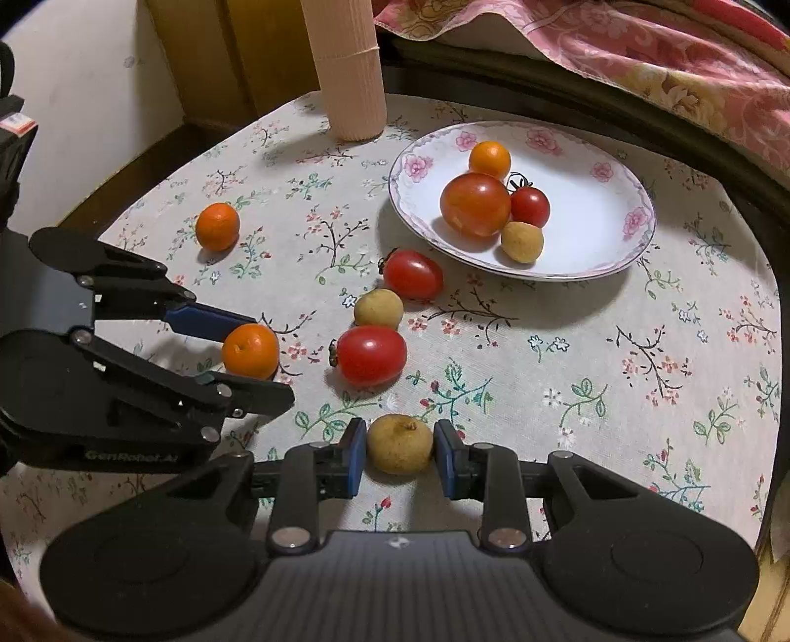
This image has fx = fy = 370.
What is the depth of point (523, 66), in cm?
25.0
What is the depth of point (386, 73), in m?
0.315
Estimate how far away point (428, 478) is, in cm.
15.8
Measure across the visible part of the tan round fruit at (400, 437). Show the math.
Actual size ≈ 2.4 cm
Opposite edges: (397, 475), (402, 414)
Size in pixels = √((402 − 397)² + (475 − 414)²) = 61 px
